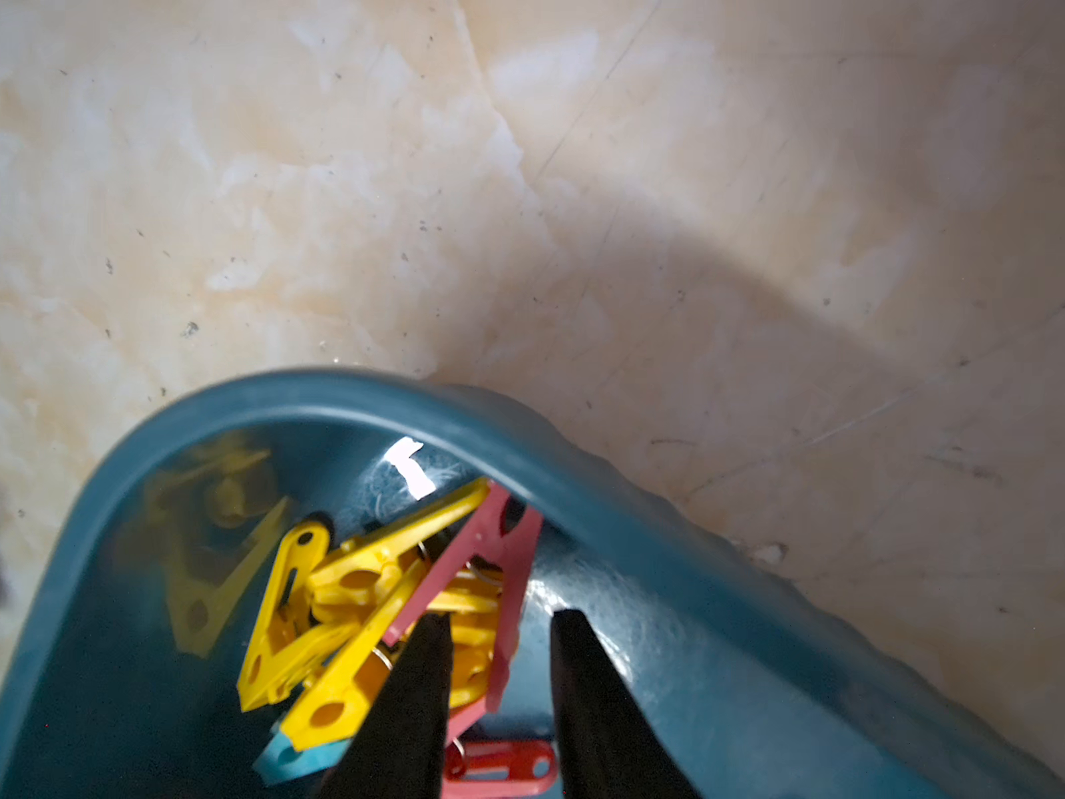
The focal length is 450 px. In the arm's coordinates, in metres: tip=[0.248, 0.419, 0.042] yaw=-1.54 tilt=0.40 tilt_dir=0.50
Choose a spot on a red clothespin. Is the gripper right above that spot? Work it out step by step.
Red clothespin: at (496, 546)
Where the gripper would land: (503, 623)
Gap right in the image ≈ -0.001 m
Gap up in the image ≈ 0.018 m
Image right, in the arm's axes = (cos(yaw), sin(yaw)) = (cos(-1.54), sin(-1.54)) = (0.031, -1.000)
Image up, in the arm's axes = (-sin(yaw), cos(yaw)) = (1.000, 0.031)
Move = gap right · image right + gap up · image up = -0.001 · (0.031, -1.000) + 0.018 · (1.000, 0.031) = (0.018, 0.002) m
New position = tip + move = (0.248, 0.419) + (0.018, 0.002) = (0.266, 0.421) m
Length of the move = √(0.018² + 0.002²) = 0.018 m
Lined up (within 0.02 m)? 0.018 < 0.02, so yes
